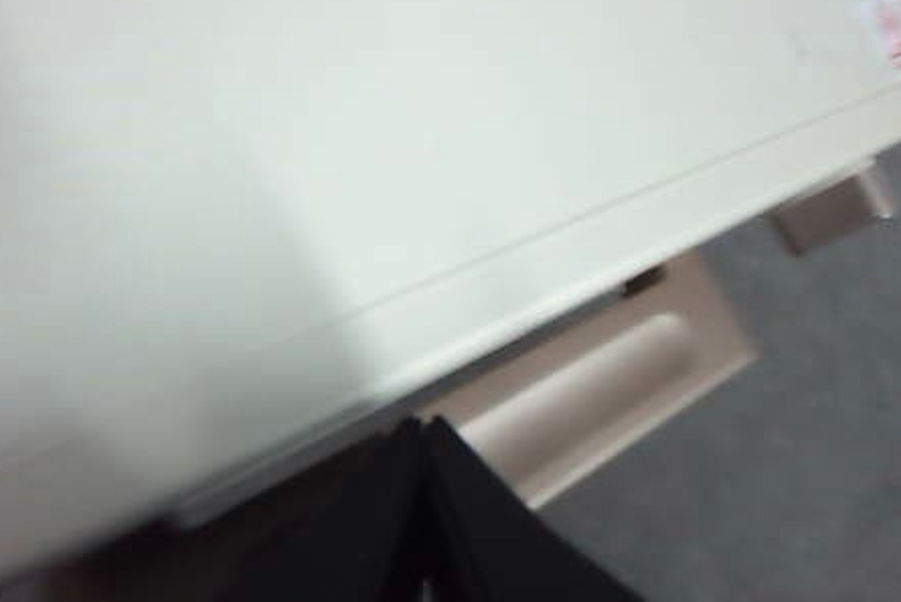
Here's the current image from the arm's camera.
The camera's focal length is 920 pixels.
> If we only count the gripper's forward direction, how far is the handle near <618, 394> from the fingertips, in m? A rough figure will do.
roughly 0.04 m
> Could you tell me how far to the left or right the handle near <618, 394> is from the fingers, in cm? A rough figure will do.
right by 4 cm
